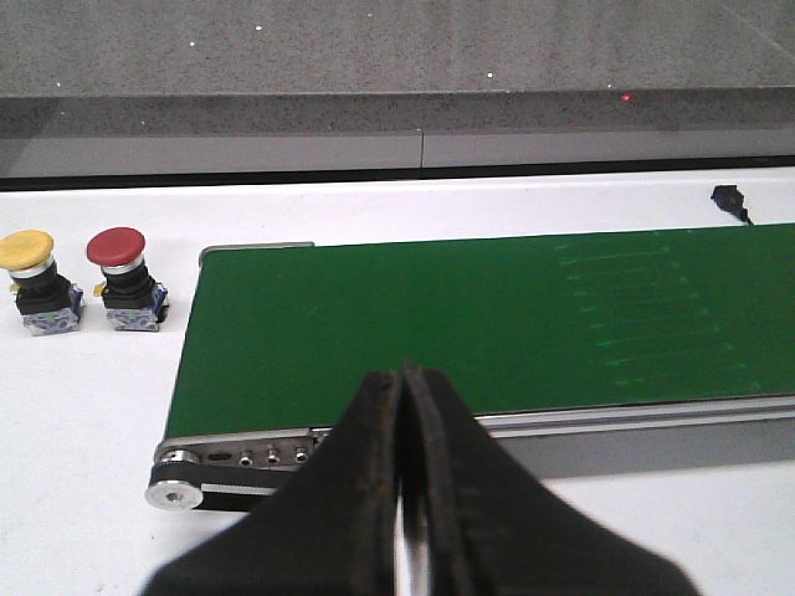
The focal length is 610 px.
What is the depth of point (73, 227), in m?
0.554
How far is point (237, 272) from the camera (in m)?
0.412
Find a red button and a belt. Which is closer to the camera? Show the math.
Red button: at (118, 248), depth ≈ 42.1 cm
Belt: at (497, 323), depth ≈ 38.2 cm
Compare the depths: 38.2 < 42.1
Closer to the camera: belt
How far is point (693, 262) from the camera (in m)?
0.426
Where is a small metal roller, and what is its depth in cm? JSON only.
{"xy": [175, 496], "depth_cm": 30.4}
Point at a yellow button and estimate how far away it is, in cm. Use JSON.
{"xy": [31, 252], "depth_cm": 41.6}
